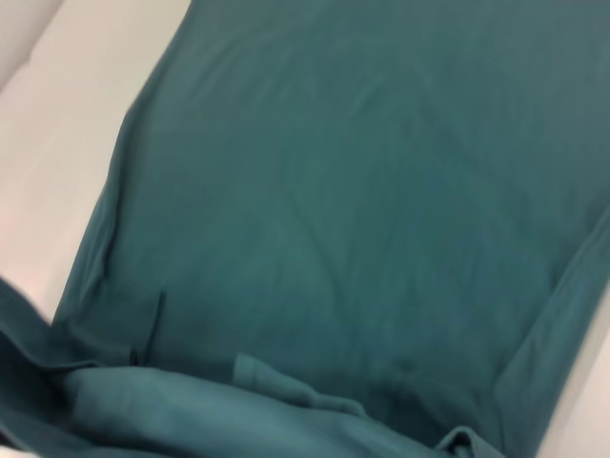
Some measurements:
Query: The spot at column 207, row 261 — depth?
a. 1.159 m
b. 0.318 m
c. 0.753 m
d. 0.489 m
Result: d
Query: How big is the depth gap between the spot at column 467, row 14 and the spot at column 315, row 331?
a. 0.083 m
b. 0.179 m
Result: a
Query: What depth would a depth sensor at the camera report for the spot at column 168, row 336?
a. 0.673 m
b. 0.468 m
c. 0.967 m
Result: b
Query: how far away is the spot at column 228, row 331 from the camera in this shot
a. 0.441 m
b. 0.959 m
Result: a
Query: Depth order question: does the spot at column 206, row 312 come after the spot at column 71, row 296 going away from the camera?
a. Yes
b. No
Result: b
